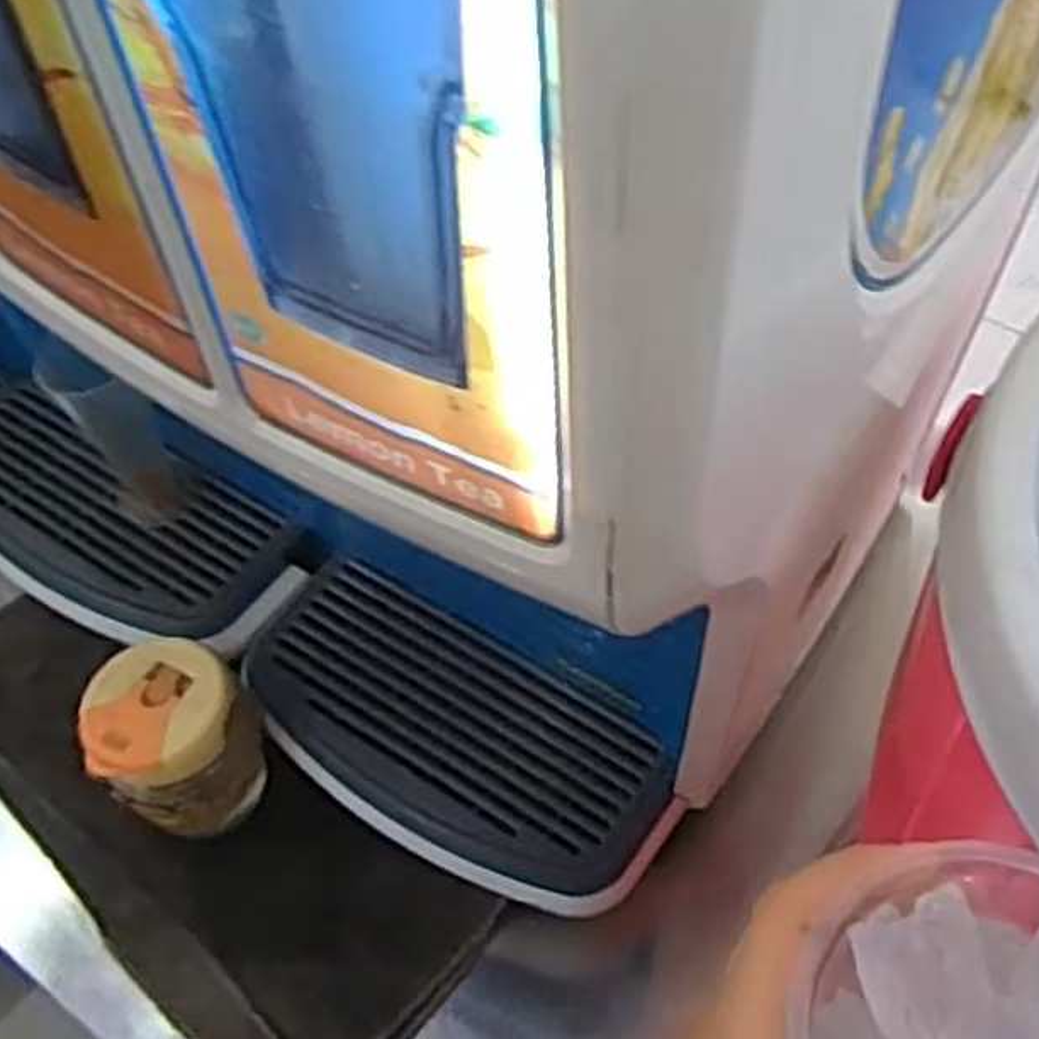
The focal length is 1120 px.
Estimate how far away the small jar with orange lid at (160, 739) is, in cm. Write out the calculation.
Opposite edges: (172, 639), (173, 836)
True size: about 10.8 cm
Apparent size = sqrt((173 - 172)^2 + (836 - 639)^2) = 197 px
Depth = focal length * true size / apparent size = 1120 * 10.8 / 197 = 61.4 cm
